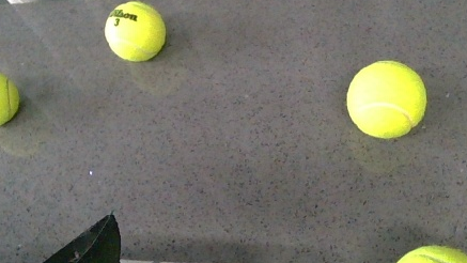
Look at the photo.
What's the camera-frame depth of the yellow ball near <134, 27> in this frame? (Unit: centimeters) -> Around 47.3 cm.
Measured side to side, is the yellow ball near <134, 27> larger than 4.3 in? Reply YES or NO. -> NO.
